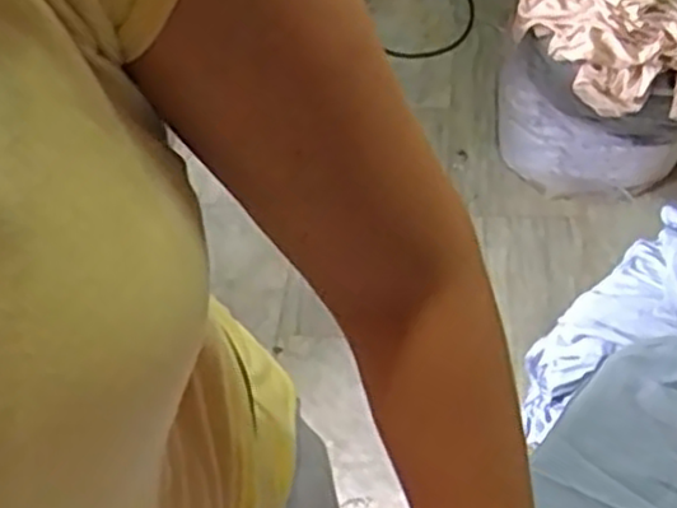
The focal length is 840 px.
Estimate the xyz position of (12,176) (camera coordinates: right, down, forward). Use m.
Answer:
(-0.082, -0.021, 0.238)

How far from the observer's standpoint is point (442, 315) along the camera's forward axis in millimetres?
363

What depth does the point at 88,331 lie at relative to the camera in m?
0.26

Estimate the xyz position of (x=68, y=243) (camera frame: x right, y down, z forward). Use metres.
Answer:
(-0.072, -0.003, 0.252)

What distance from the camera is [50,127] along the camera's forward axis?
0.804ft

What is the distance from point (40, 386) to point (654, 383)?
1.531ft

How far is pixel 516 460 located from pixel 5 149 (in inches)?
10.12

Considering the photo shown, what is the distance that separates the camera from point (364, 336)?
1.326 ft

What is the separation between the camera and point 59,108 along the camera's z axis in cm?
24.7

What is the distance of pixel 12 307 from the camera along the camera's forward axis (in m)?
0.24

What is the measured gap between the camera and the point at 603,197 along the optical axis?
167.7 centimetres

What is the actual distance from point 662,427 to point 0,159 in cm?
48.9

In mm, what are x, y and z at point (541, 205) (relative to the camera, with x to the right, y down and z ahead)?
(431, -102, 1720)

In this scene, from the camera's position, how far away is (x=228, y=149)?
326 millimetres

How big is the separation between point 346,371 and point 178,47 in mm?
1234

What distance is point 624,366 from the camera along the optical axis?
1.997 feet
